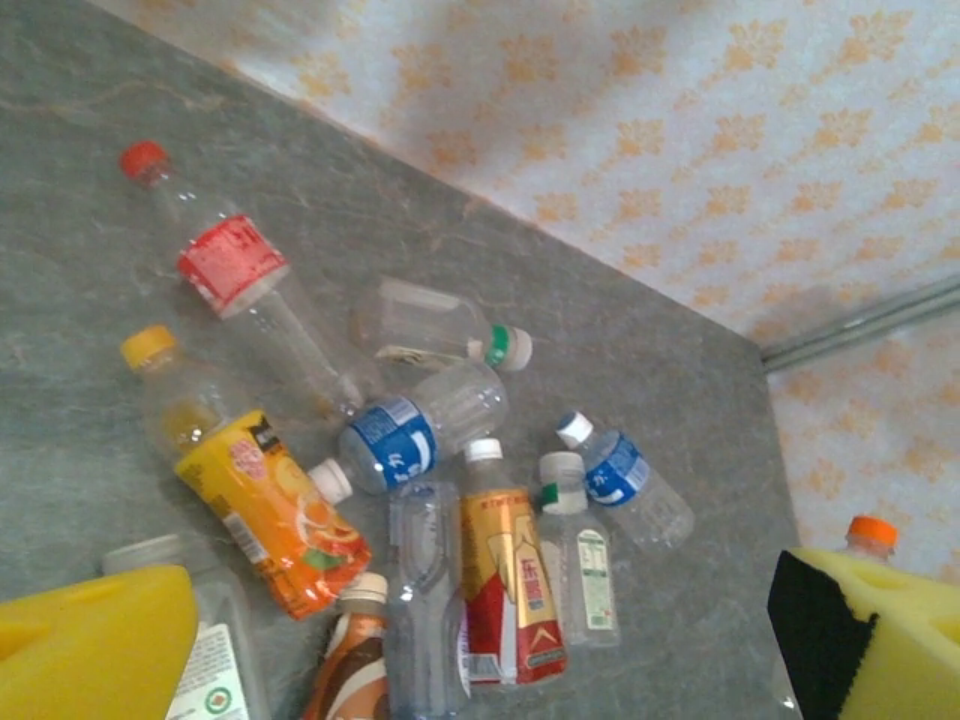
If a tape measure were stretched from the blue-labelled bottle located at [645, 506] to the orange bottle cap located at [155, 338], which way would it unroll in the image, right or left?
left

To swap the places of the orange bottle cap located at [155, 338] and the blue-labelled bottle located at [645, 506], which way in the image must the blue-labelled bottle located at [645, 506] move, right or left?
left

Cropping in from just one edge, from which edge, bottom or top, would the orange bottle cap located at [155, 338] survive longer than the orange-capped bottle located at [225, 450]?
bottom

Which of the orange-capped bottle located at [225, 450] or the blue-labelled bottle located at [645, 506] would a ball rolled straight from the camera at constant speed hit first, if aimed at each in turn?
the orange-capped bottle

